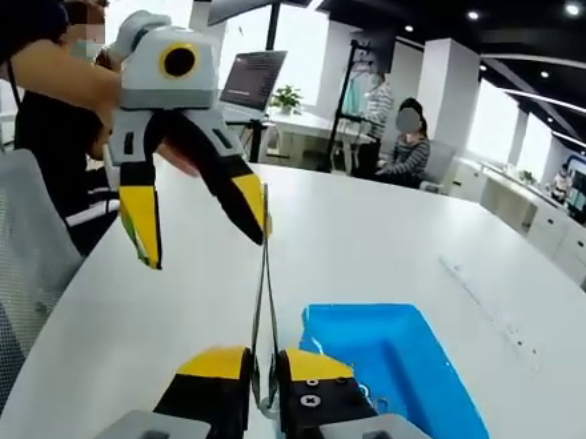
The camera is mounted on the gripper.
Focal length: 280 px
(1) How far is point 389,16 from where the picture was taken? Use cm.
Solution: Its depth is about 332.0 cm.
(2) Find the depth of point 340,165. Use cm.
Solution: Close to 245.1 cm.
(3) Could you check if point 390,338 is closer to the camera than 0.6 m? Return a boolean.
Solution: true
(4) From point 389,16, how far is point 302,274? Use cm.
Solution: About 460.6 cm, straight-line.
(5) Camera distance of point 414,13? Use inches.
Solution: Looks like 117.3 in.
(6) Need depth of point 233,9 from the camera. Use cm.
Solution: Point 233,9 sits about 77.2 cm away.
